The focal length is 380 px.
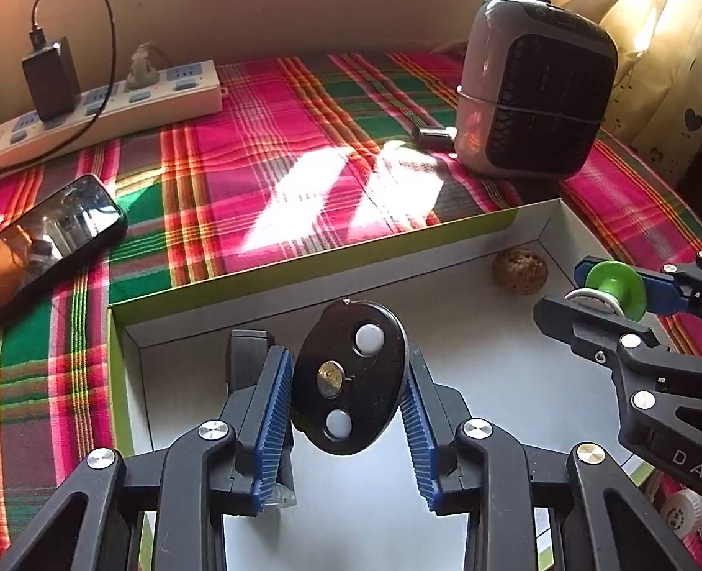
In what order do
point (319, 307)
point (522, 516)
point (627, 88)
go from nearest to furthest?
point (522, 516)
point (319, 307)
point (627, 88)

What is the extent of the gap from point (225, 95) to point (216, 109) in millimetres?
31

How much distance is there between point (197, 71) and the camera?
0.288 metres

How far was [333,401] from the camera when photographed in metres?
0.107

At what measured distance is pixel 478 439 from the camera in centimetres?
7.5

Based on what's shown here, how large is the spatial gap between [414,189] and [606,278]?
0.139 meters

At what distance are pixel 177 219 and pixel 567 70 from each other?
10.32 inches

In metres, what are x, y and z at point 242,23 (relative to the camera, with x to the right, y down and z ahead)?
(-0.124, -0.298, 0.352)

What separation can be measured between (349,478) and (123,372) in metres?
0.096

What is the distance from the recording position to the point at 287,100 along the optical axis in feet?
1.018

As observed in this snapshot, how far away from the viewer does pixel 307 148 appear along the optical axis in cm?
26.3

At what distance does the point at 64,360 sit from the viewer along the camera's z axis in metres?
0.147

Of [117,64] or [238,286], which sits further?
[117,64]

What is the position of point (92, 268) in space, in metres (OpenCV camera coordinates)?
(-0.146, -0.007, 0.181)

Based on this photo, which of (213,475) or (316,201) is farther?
(316,201)

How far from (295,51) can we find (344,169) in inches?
9.91

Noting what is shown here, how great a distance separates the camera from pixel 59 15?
25.0cm

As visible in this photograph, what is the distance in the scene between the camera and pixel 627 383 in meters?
0.096

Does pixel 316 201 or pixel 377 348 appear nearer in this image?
pixel 377 348

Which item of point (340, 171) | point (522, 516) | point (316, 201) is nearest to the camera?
point (522, 516)

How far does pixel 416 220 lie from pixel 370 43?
0.329m

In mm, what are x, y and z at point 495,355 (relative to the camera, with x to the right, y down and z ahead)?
(69, 35, 174)

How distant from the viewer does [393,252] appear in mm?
173
